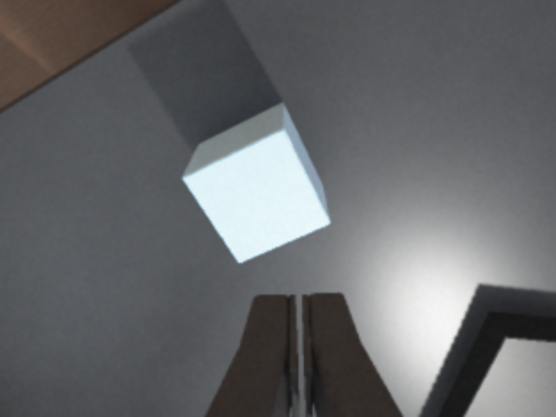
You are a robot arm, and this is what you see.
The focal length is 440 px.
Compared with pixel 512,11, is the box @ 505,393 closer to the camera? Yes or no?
no
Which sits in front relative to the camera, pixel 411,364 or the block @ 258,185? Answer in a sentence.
The block @ 258,185 is closest.
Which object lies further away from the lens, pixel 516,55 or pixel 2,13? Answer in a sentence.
Pixel 2,13 is the more distant one.
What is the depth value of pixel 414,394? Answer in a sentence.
That's 30.7 centimetres.
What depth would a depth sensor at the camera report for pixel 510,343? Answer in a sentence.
The camera is 25.1 centimetres from pixel 510,343.
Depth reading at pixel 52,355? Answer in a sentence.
The camera is 29.2 centimetres from pixel 52,355.
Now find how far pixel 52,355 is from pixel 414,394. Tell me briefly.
Around 25.7 centimetres, point to point.
